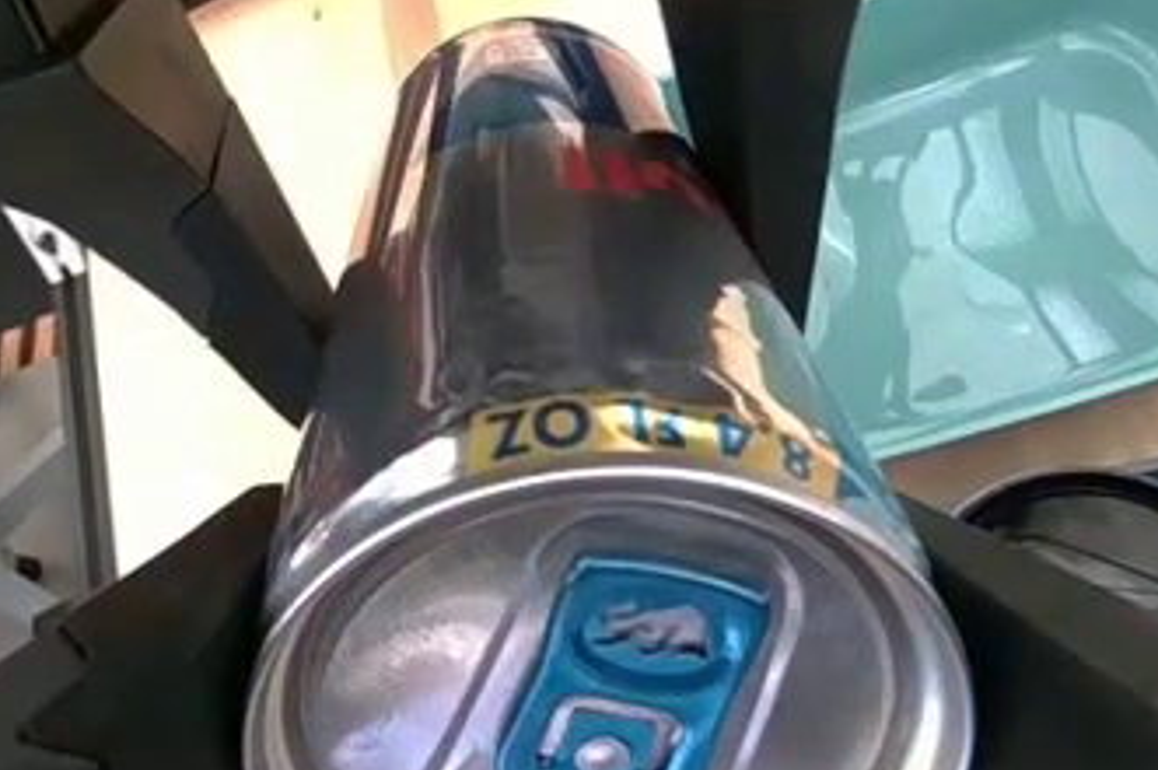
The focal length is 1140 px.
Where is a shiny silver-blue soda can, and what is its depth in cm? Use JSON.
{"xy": [603, 526], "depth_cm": 7.7}
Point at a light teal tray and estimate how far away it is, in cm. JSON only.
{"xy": [1093, 145], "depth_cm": 35.2}
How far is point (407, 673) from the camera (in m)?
0.082
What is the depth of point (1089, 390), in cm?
26.5
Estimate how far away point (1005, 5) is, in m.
0.354
